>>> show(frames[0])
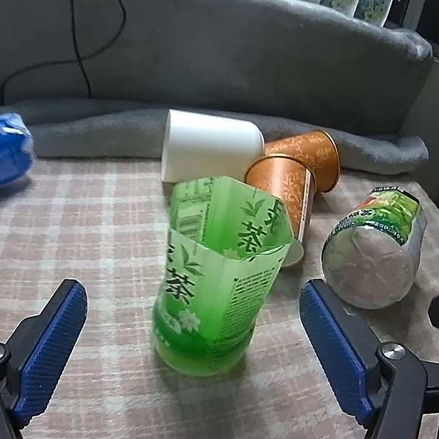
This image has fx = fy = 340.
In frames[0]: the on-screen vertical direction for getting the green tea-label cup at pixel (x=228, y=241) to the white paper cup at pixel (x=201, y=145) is up
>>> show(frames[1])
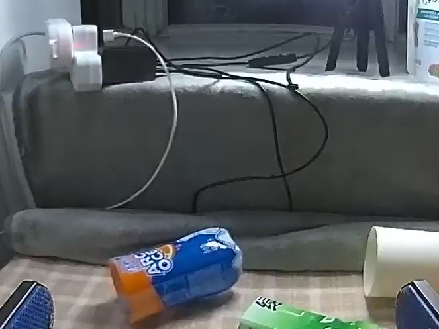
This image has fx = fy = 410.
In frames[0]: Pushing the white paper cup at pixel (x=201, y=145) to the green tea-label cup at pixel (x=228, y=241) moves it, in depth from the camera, closer
